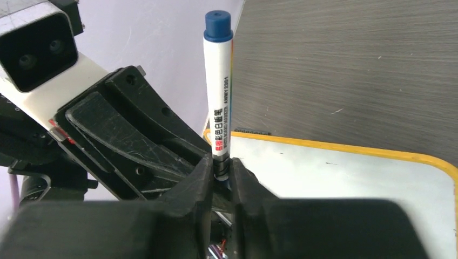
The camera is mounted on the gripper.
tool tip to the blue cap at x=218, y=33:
3 inches
